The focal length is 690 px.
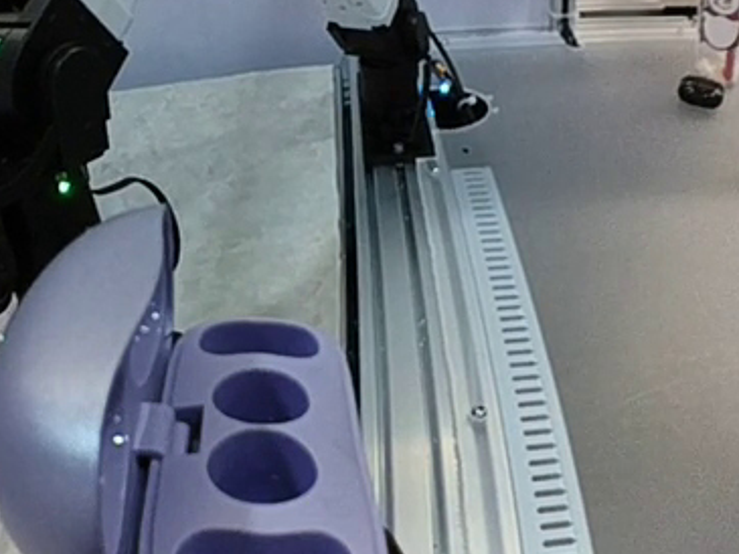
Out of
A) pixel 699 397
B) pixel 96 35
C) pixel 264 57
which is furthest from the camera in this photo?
pixel 264 57

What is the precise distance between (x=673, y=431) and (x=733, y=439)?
1.67 inches

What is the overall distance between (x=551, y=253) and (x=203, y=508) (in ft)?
1.645

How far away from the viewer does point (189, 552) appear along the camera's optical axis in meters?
0.067

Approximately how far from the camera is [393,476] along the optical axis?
403mm

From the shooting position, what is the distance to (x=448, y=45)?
0.852 metres

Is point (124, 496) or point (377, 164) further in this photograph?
point (377, 164)

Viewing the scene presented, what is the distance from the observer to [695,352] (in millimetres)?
452

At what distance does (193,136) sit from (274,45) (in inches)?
8.81

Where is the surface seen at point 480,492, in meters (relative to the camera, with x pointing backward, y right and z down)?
(-0.389, 0.067, 0.126)

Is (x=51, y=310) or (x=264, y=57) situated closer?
(x=51, y=310)

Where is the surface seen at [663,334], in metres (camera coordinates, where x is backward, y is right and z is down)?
(-0.467, 0.211, 0.044)

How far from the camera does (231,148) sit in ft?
2.301

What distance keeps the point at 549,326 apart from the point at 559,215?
13.2cm

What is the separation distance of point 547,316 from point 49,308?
1.489 ft

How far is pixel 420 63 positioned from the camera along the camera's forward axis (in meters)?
0.656

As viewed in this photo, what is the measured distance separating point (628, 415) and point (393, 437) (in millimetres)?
151

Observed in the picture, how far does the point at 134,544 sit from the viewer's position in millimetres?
67

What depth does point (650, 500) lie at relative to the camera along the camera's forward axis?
0.373 meters

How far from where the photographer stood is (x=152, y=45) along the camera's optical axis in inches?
33.92

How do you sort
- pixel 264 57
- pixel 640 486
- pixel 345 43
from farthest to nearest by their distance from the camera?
pixel 264 57, pixel 345 43, pixel 640 486

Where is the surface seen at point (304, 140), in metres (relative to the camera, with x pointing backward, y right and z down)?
(-0.698, -0.066, -0.140)
